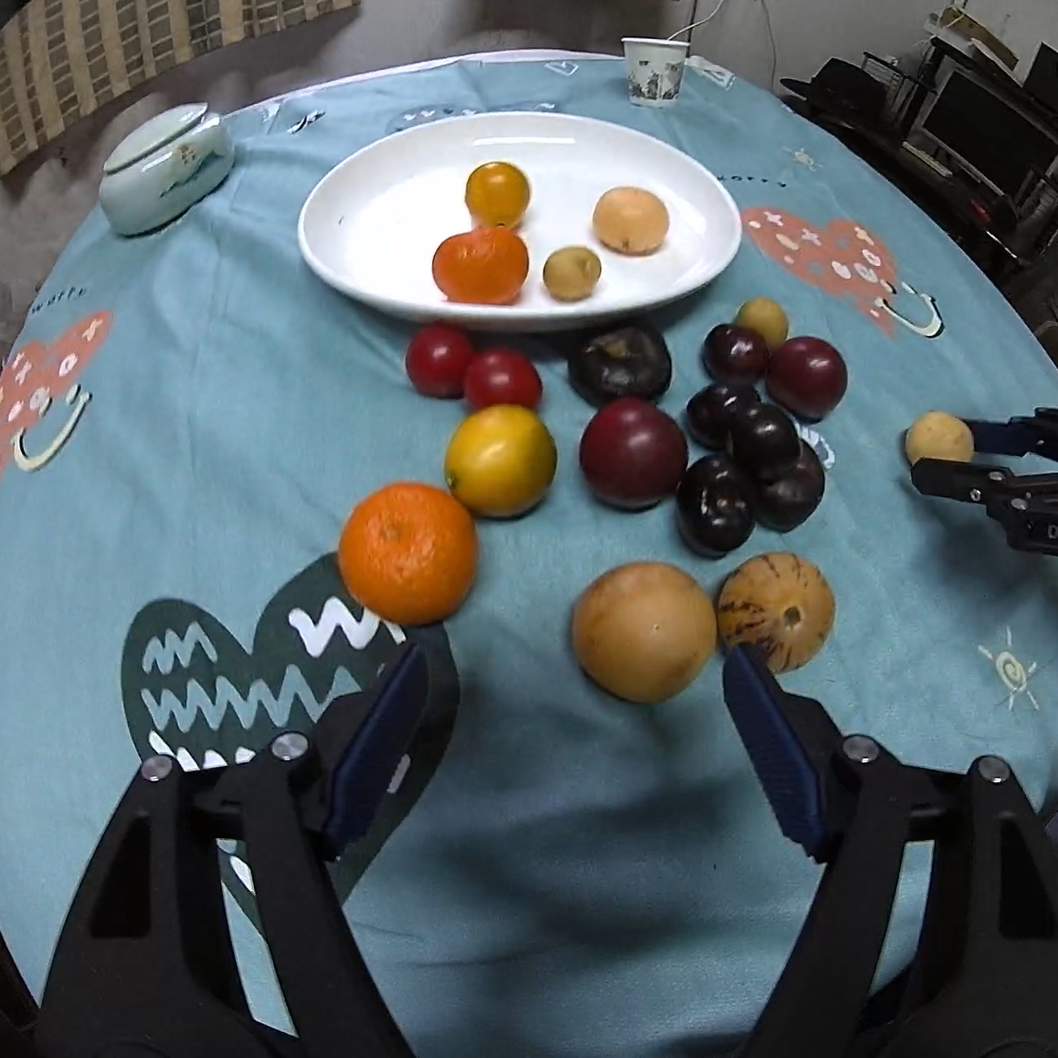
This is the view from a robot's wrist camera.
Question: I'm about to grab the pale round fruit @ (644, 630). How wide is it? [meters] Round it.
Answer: 0.04 meters.

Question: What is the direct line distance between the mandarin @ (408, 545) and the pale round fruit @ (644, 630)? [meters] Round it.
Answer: 0.07 meters.

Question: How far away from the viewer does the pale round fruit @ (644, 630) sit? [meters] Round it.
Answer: 0.14 meters.

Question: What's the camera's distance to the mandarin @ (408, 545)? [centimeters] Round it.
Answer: 14 centimeters.

